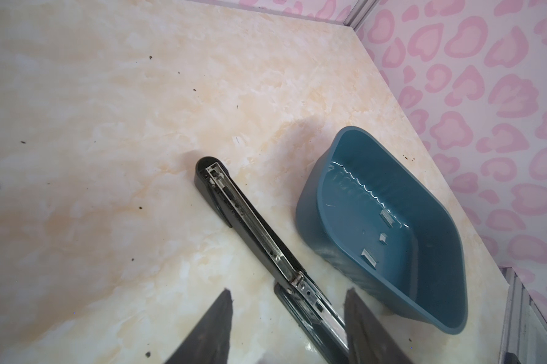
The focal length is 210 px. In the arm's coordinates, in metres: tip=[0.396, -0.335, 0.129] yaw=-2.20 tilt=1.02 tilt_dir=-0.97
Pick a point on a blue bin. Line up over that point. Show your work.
Blue bin: pixel (371, 220)
Where the gripper would land: (221, 299)
Error right in the picture: about 0.209 m
Error up in the picture: about 0.097 m
Picture right, in the arm's axes = (cos(yaw), sin(yaw)) = (cos(-2.20), sin(-2.20)) = (-0.589, -0.808)
Picture up, in the arm's axes = (-sin(yaw), cos(yaw)) = (0.808, -0.589)
Move = error right * picture right + error up * picture up = 0.209 * (-0.589, -0.808) + 0.097 * (0.808, -0.589) = (-0.045, -0.226) m
Target = tip + move = (0.396, -0.335) + (-0.045, -0.226) = (0.351, -0.561) m
Length of the move = sqrt((-0.045)^2 + (-0.226)^2) = 0.230 m
Lined up already (within 0.02 m)? 0.230 >= 0.02, so no
